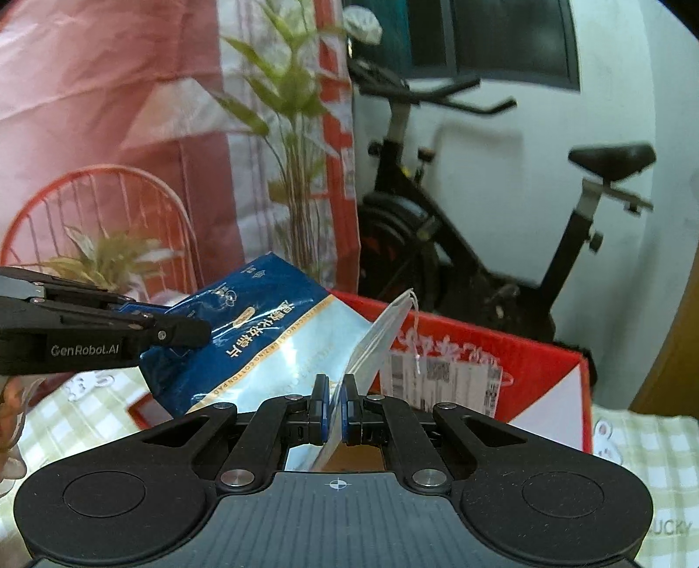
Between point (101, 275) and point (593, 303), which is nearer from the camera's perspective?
point (101, 275)

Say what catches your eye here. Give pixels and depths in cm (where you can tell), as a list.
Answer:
- tall green plant (288,144): 71.2 cm
- open red cardboard box (545,362): 24.2 cm
- bag (271,341): 19.4 cm
- red wire chair (101,205)

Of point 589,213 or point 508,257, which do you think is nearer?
point 589,213

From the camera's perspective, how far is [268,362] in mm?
191

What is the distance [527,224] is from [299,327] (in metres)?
1.073

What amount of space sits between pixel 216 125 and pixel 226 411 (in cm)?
65.8

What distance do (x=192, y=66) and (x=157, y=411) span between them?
62.1 cm

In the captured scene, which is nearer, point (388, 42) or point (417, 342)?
point (417, 342)

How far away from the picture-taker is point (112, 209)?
1.536ft

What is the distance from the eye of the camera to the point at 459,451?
6.5cm

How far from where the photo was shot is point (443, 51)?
976 mm

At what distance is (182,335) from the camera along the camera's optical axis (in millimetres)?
176

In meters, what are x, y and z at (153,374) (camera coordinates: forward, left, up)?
(0.171, 0.108, -0.041)

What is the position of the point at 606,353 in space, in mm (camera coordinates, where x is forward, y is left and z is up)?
(886, -1008, -178)

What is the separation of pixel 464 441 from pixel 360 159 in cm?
107.4

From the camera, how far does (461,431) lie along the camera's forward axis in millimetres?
72

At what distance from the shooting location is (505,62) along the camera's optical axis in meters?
0.837

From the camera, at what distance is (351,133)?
84.4 centimetres
